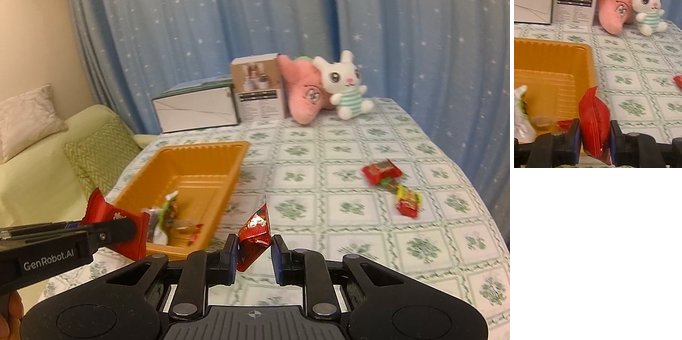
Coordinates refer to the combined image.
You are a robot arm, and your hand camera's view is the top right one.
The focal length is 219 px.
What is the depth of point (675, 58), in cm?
62.3
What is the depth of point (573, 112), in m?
0.388
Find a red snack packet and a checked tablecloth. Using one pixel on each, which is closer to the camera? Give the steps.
Red snack packet: at (594, 120), depth ≈ 13.0 cm
Checked tablecloth: at (631, 59), depth ≈ 57.1 cm
Depths: 13.0 < 57.1
Answer: red snack packet
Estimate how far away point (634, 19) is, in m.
0.772
